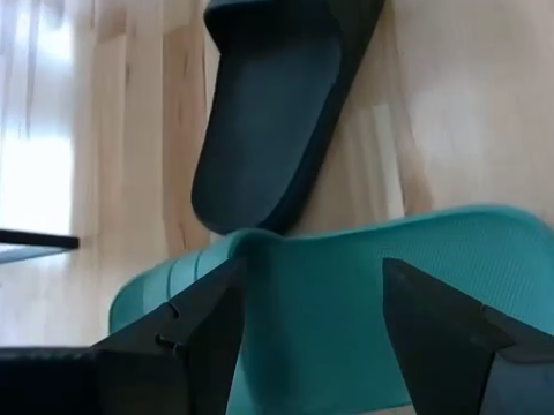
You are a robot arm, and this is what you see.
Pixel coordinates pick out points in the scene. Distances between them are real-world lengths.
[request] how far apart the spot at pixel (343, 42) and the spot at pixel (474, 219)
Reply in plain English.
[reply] Roughly 11.8 cm.
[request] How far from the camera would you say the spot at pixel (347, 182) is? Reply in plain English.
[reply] Roughly 23.2 cm from the viewpoint.
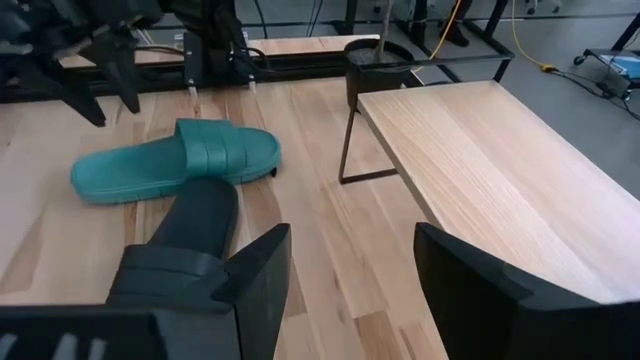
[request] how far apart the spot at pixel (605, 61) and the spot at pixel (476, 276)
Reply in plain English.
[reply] Roughly 346.2 cm.
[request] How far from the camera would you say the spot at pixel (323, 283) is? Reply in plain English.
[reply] Roughly 36.4 cm from the viewpoint.
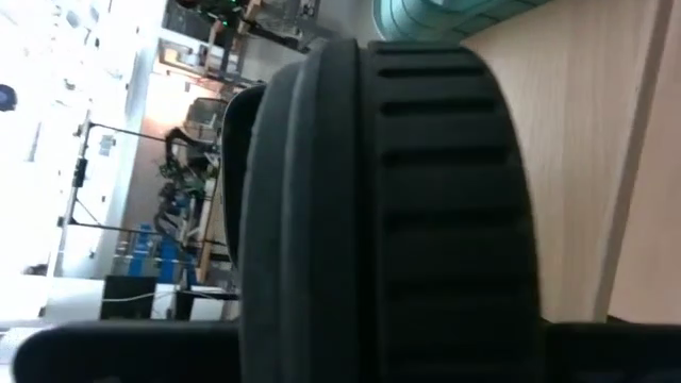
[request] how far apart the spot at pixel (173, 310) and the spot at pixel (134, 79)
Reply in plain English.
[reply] Roughly 242.3 cm.
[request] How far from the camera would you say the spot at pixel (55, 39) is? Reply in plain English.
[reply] Roughly 327.4 cm from the viewpoint.
